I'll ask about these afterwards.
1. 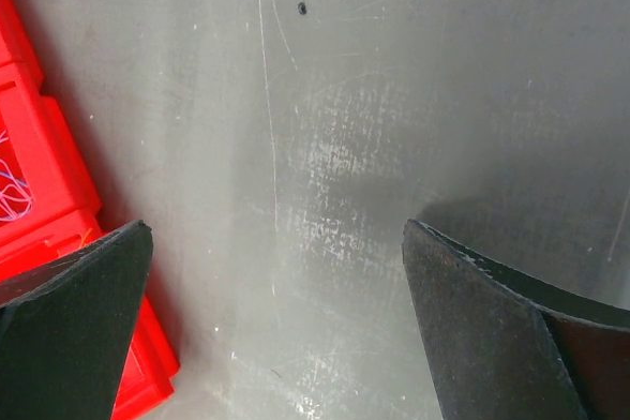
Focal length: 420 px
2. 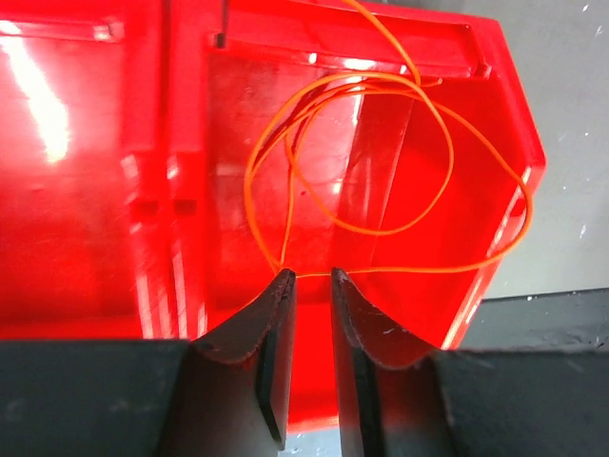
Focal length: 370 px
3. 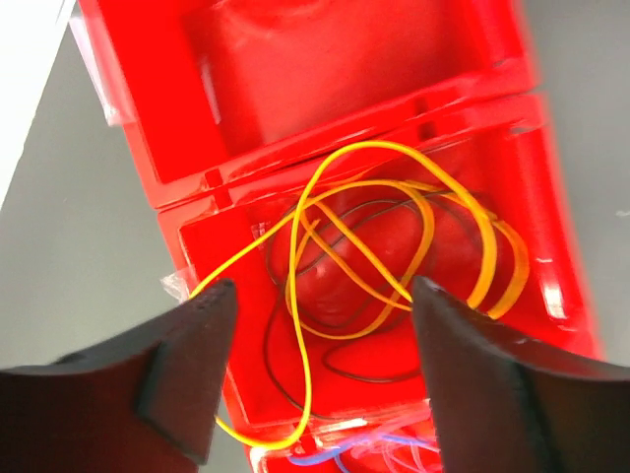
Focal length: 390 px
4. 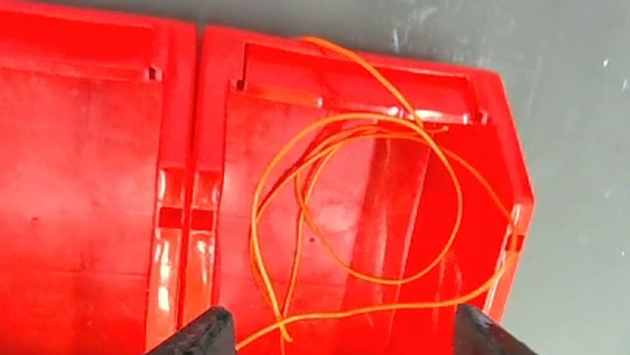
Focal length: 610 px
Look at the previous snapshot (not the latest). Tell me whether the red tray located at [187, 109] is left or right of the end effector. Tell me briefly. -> My answer: left.
